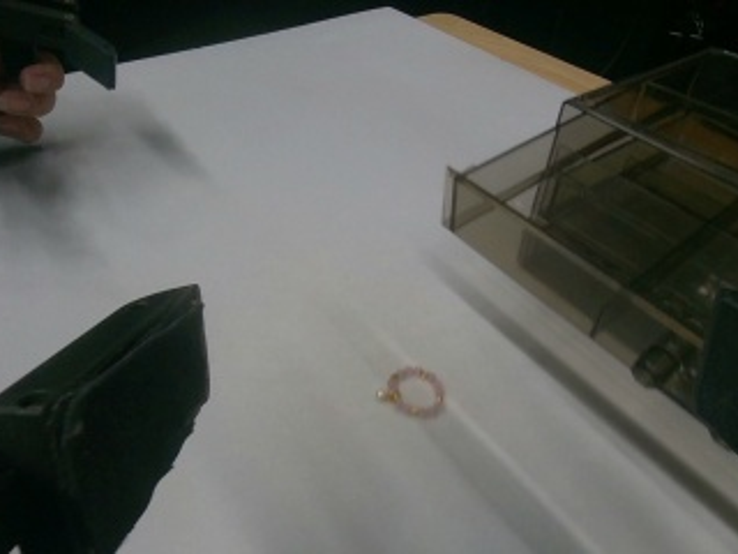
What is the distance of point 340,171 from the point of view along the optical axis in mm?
366

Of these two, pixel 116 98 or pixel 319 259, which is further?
pixel 116 98

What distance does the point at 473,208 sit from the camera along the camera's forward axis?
19.4 centimetres

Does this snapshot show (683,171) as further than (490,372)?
No

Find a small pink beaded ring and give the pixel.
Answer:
[413, 391]

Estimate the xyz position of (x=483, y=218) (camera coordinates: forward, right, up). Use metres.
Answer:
(0.192, 0.044, 0.023)

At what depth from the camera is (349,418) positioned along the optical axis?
226 mm

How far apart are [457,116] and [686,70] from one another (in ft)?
0.622

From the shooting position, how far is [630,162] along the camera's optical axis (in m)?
0.213

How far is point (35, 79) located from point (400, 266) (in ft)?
0.852

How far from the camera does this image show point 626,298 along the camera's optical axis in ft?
0.500

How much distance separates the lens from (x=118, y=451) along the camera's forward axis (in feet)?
0.218

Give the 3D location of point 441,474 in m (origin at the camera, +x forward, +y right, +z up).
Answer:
(0.208, 0.030, -0.082)

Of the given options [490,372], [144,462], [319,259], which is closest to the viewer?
[144,462]

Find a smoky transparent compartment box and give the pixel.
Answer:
(706,218)

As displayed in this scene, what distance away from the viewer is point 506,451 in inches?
8.42

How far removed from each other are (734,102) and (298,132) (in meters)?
0.295

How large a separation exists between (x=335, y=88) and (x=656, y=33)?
1.311 metres

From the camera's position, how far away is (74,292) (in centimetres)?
28.5
